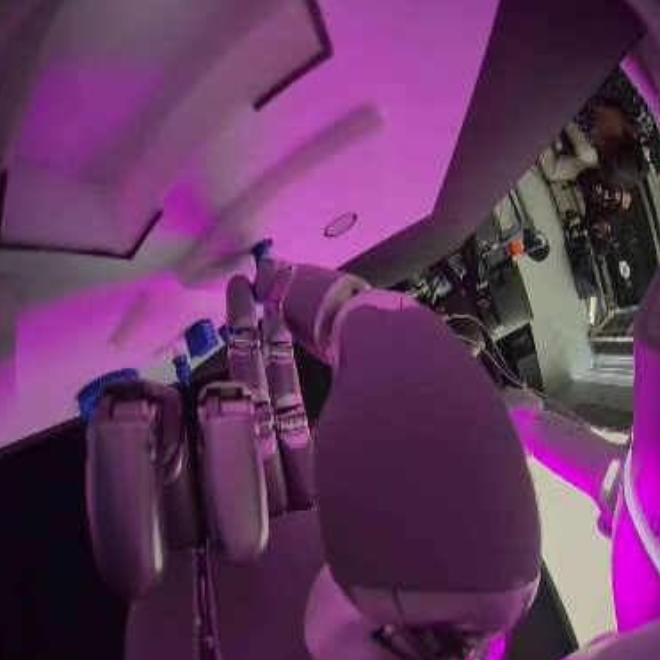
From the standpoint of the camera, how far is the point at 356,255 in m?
0.23

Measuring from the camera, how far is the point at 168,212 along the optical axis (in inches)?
2.79

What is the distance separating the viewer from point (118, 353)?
13.0 centimetres

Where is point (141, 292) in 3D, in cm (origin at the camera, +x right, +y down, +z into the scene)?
(-9.4, -1.8, 9.8)

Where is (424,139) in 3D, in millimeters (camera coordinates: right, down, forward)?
(48, -80, 106)

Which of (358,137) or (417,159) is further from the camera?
(417,159)

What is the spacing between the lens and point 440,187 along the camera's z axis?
17.2 cm

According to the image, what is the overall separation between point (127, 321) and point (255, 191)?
0.10 metres

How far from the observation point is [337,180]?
0.348ft

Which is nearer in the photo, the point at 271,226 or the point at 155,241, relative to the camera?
the point at 155,241

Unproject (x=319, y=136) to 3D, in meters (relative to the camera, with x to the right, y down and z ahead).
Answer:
(-0.004, -0.058, 0.079)

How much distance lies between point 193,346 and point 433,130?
0.18 metres

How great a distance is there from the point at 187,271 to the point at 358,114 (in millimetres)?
95

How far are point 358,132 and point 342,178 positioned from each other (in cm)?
2.4

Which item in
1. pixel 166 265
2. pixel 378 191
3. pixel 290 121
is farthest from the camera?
pixel 378 191

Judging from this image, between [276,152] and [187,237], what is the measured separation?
0.05 meters

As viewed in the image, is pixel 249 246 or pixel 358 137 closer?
pixel 358 137

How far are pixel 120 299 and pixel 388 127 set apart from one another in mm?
138

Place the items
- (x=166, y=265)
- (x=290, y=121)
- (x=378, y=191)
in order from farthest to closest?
(x=378, y=191)
(x=166, y=265)
(x=290, y=121)

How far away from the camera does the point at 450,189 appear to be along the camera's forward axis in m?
0.19

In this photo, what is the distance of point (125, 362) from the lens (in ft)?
0.49

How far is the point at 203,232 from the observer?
9.2 cm

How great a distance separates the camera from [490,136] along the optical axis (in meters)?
0.12
